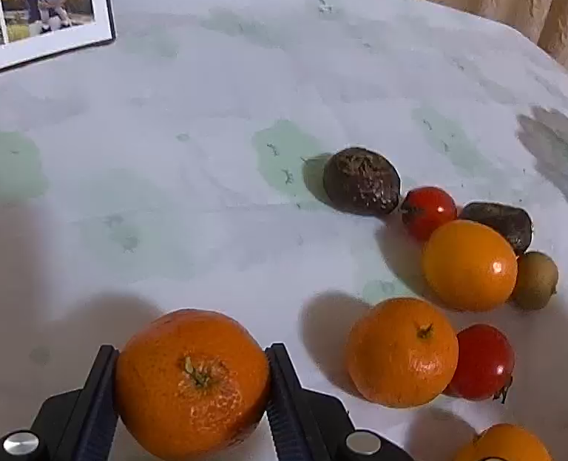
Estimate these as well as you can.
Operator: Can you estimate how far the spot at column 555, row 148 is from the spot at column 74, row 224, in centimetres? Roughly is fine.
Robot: 37 centimetres
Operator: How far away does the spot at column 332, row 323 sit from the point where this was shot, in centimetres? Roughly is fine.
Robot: 18 centimetres
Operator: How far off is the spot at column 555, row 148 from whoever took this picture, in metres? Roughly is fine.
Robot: 0.34 metres
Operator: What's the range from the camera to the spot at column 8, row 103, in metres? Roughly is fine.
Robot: 0.23 metres
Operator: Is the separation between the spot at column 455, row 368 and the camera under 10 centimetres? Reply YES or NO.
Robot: NO
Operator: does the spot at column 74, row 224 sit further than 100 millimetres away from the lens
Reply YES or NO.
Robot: YES
